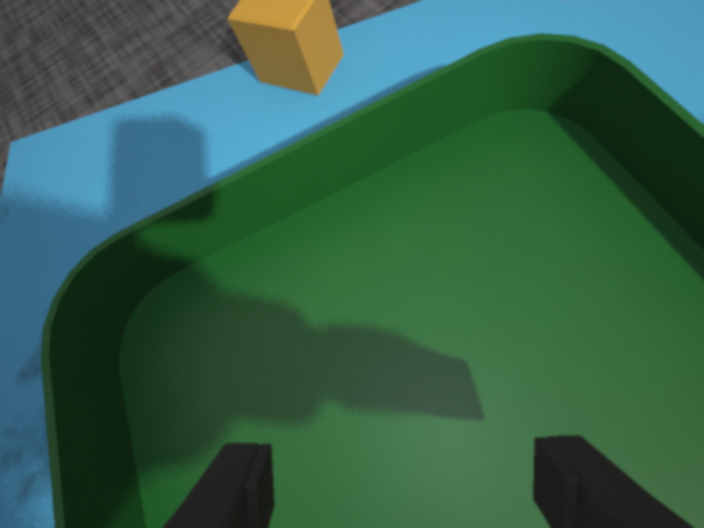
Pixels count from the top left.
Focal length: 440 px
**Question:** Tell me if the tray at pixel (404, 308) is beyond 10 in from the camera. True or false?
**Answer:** false

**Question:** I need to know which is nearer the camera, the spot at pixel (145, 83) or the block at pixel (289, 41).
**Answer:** the block at pixel (289, 41)

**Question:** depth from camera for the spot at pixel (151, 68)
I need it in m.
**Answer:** 0.254 m

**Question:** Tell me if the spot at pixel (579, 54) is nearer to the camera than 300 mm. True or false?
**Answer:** true

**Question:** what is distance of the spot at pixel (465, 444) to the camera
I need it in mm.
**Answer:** 137 mm

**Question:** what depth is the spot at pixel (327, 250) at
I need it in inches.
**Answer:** 6.9 in

